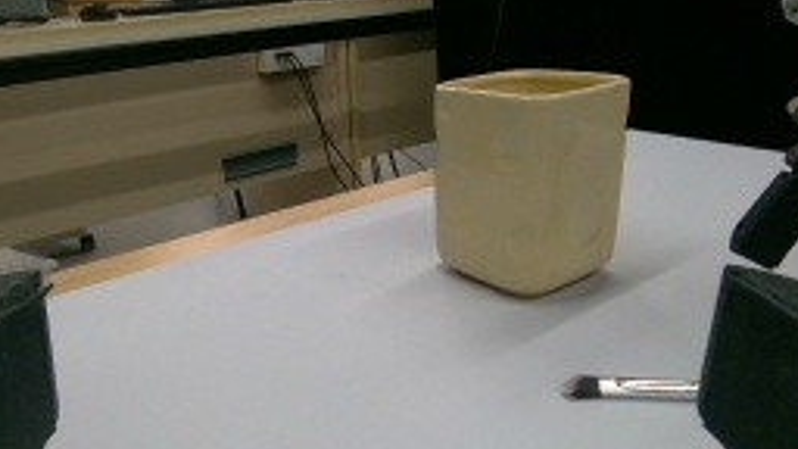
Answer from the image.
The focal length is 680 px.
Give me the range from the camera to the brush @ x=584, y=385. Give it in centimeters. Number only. 28.6
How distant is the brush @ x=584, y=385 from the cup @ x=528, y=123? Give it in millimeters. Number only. 126
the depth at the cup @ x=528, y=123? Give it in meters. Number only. 0.327
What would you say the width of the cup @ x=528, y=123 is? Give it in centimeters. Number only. 9.7
